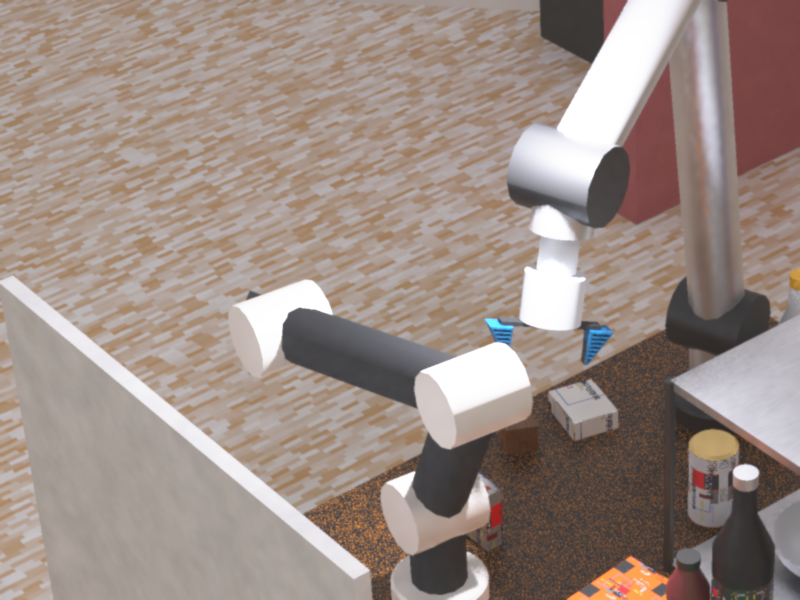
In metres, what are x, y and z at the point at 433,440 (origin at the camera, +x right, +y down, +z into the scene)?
(0.041, 0.170, 2.973)

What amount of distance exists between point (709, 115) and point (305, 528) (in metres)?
0.955

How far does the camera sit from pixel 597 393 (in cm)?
351.8

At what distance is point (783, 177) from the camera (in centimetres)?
542.6

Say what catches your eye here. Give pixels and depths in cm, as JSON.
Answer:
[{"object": "bottle", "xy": [743, 546], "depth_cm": 294.5}, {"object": "box", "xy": [583, 409], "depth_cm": 348.8}]

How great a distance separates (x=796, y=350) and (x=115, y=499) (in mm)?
884

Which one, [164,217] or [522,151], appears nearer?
[522,151]

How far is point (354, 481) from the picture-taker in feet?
15.119

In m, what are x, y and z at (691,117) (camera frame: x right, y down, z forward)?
(0.375, -0.235, 3.163)

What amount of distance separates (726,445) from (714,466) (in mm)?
35

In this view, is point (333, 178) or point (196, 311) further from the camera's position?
point (333, 178)

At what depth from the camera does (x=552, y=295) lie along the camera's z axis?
9.715ft

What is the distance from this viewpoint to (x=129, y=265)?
17.295 feet

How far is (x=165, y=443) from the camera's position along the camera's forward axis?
8.770 ft

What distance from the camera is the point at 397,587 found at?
318.5cm

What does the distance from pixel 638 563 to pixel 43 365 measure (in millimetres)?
813

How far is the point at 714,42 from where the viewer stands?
10.129ft

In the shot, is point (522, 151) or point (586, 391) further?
point (586, 391)
